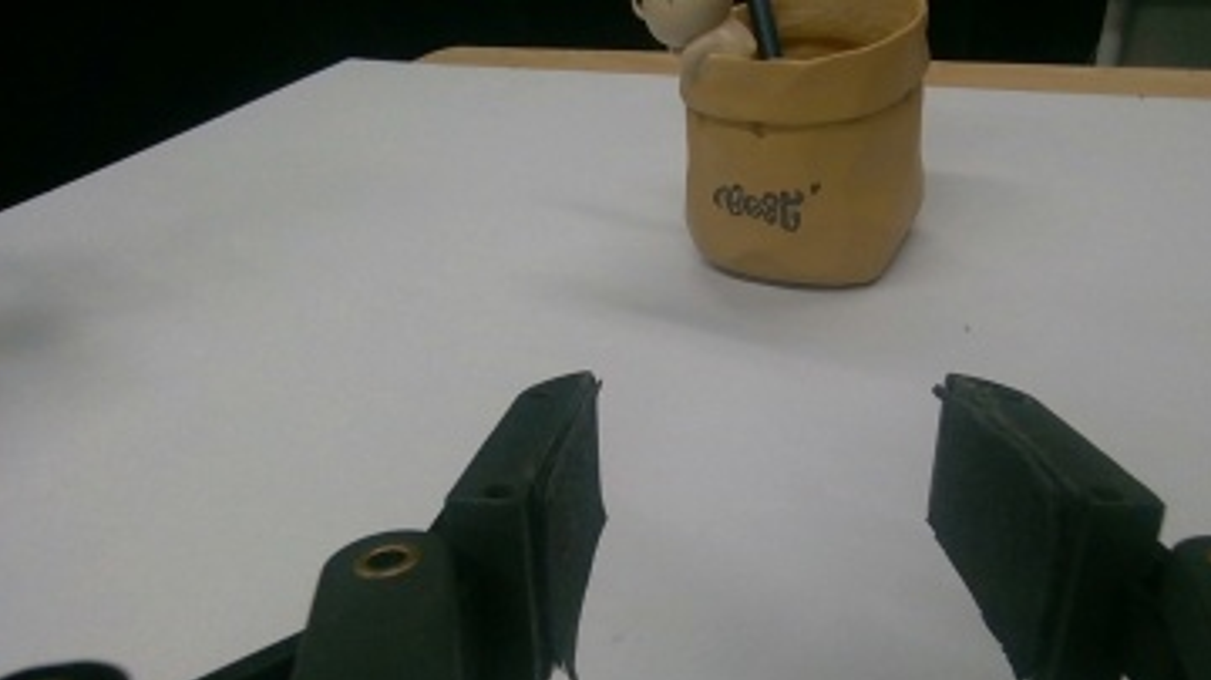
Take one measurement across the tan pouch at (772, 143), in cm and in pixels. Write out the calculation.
True size: about 7.4 cm
Edges: (687, 143), (920, 143)
Size in pixels = 920 - 687 = 233 px
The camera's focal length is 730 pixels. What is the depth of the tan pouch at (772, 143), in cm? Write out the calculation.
Distance from the camera = focal length * true size / size in pixels = 730 * 7.4 / 233 = 23.2 cm
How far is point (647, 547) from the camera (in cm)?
18.2
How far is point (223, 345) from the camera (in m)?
0.292
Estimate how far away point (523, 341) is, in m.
0.260
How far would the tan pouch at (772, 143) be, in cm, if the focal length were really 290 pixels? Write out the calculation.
Distance from the camera = focal length * true size / size in pixels = 290 * 7.4 / 233 = 9.2 cm
